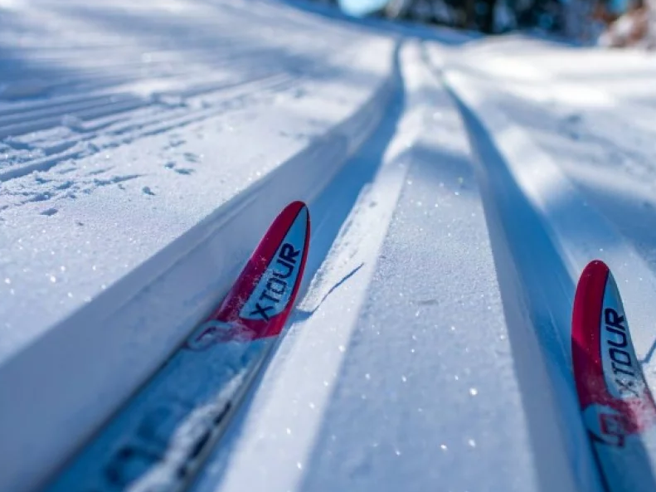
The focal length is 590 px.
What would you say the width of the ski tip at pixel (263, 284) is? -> 4.5 centimetres
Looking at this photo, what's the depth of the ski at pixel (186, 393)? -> 34.7 centimetres
